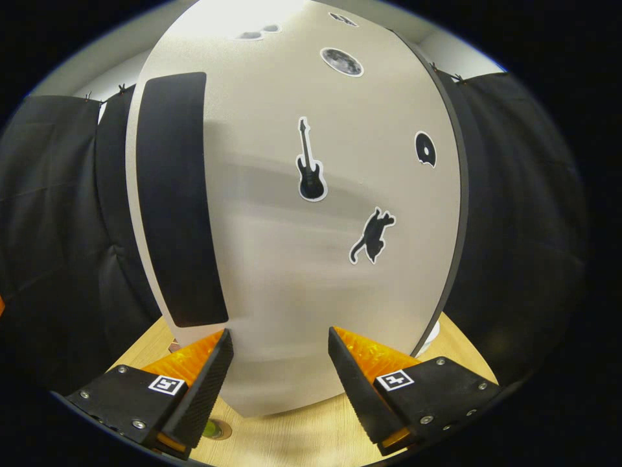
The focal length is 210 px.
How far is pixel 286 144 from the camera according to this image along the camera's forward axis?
0.360 ft

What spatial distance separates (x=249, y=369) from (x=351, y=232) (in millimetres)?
158

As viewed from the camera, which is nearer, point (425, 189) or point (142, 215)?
point (142, 215)

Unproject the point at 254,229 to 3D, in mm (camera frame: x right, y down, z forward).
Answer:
(-32, -3, 115)

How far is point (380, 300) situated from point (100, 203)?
69.1 cm

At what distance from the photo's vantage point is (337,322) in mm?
152

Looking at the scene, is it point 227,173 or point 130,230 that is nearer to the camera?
point 227,173

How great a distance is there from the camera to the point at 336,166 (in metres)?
0.12

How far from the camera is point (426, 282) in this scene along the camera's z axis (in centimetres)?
18.2

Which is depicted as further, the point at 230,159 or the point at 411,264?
the point at 411,264

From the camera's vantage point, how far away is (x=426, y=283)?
18.2 cm

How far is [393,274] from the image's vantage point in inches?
6.21

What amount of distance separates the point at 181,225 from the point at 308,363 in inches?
6.70

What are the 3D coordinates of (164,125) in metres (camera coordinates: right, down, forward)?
(-0.076, -0.069, 0.077)

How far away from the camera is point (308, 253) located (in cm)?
13.0

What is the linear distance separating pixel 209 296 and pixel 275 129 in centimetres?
12.2

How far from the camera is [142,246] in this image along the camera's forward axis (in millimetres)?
93

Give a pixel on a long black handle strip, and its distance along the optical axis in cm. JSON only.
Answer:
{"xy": [181, 194], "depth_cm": 9.3}
